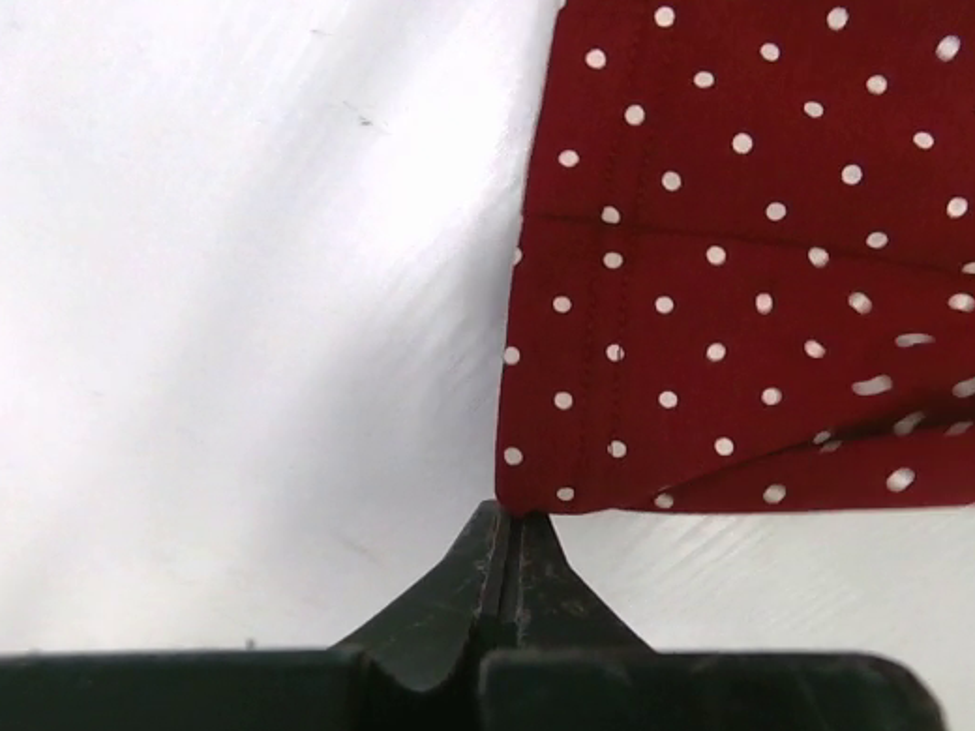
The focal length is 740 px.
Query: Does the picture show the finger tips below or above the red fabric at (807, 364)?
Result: below
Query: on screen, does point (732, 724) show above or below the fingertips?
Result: below
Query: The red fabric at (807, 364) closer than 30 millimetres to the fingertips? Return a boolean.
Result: false
